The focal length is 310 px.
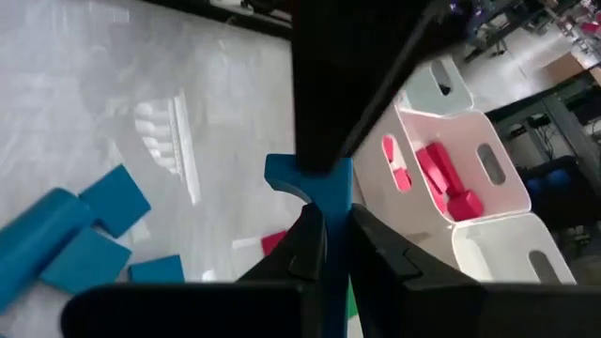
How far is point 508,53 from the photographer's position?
391.7cm

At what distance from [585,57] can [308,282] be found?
14.989 feet

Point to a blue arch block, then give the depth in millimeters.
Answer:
[319, 183], 102 millimeters

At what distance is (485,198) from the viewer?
390 mm

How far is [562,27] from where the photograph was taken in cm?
335.9

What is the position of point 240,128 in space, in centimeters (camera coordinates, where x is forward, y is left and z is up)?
(28.4, 5.5, 3.8)

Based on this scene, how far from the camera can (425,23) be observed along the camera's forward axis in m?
0.077

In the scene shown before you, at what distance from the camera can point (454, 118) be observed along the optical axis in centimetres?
39.4

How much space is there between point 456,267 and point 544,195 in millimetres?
2599

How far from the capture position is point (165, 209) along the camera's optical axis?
21.7 centimetres

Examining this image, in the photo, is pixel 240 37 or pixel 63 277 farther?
pixel 240 37

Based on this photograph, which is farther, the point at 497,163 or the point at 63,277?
the point at 497,163

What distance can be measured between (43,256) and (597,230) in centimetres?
312.9

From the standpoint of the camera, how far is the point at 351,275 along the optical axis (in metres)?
0.094

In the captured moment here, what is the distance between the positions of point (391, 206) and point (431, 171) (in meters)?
0.135

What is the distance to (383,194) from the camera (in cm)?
28.9

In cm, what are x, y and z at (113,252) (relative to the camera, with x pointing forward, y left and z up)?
(16.5, 10.2, -4.6)

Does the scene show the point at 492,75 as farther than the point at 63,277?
Yes
